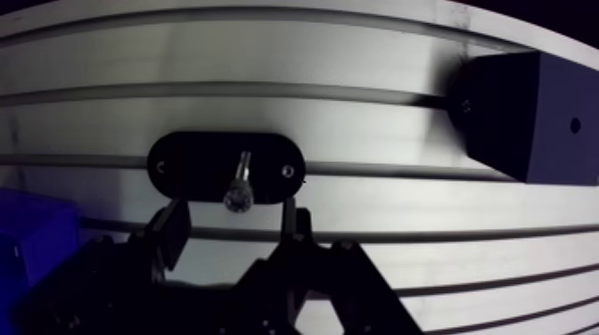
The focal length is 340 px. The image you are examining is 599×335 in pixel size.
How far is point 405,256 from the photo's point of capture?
246 millimetres

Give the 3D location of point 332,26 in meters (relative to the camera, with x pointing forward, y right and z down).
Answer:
(0.201, 0.023, -0.095)

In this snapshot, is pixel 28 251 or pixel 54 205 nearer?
pixel 28 251

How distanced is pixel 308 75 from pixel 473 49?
0.396 feet

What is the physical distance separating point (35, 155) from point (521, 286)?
0.448 meters

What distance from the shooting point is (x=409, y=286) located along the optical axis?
0.253 m

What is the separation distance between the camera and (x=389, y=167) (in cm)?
23.3

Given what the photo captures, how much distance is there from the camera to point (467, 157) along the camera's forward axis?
22.7cm

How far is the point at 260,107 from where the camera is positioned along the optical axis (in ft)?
0.703

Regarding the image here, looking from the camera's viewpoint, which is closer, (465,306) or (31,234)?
(31,234)

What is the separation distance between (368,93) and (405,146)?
0.043 meters

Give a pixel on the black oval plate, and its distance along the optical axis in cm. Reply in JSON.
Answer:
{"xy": [192, 165], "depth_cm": 21.2}

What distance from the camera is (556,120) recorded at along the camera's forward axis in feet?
0.490

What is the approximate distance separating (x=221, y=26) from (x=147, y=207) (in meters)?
0.135

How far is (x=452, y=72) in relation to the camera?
0.691 ft

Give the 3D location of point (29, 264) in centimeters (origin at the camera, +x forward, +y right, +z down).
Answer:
(16.2, -16.8, 5.5)

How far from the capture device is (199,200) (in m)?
0.217

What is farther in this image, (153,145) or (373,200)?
(373,200)
